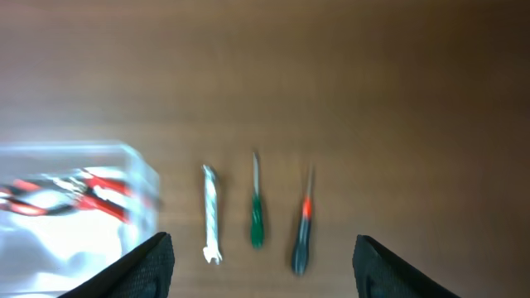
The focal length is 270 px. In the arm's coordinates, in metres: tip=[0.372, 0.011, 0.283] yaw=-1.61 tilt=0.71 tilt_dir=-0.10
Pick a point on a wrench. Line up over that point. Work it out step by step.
Wrench: at (210, 251)
Spot straight below the gripper: (252, 230)
Offset right in the image ≈ -0.056 m
Offset up in the image ≈ -0.028 m
Image right, in the arm's axes = (cos(yaw), sin(yaw)) = (cos(-1.61), sin(-1.61)) = (-0.039, -0.999)
Image up, in the arm's axes = (-sin(yaw), cos(yaw)) = (0.999, -0.039)
Move = offset right × image right + offset up × image up = -0.056 × (-0.039, -0.999) + (-0.028) × (0.999, -0.039) = (-0.026, 0.057) m
Goal = tip + move = (0.372, 0.011) + (-0.026, 0.057) = (0.346, 0.068) m
Distance to move = √((-0.026)² + 0.057²) = 0.063 m
Lined up to begin with (within 0.02 m)? 0.063 ≥ 0.02, so no
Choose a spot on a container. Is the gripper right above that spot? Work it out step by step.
Container: at (79, 186)
Spot straight below the gripper: (252, 230)
Offset right in the image ≈ -0.251 m
Offset up in the image ≈ 0.058 m
Image right, in the arm's axes = (cos(yaw), sin(yaw)) = (cos(-1.61), sin(-1.61)) = (-0.039, -0.999)
Image up, in the arm's axes = (-sin(yaw), cos(yaw)) = (0.999, -0.039)
Move = offset right × image right + offset up × image up = -0.251 × (-0.039, -0.999) + 0.058 × (0.999, -0.039) = (0.068, 0.248) m
Goal = tip + move = (0.372, 0.011) + (0.068, 0.248) = (0.440, 0.259) m
Distance to move = √(0.068² + 0.248²) = 0.257 m
Lined up (within 0.02 m)? 0.257 ≥ 0.02, so no
